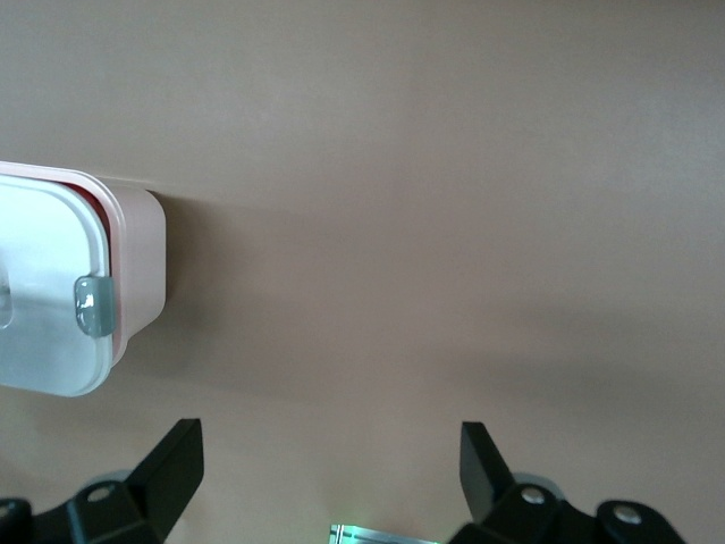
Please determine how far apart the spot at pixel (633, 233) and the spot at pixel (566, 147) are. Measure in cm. about 13.9cm
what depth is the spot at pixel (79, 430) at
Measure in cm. about 70.2cm
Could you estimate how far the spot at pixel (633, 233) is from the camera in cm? about 54.6cm
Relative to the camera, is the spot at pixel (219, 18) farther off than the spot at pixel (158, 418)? no
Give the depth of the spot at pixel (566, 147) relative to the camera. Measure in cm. about 53.4cm
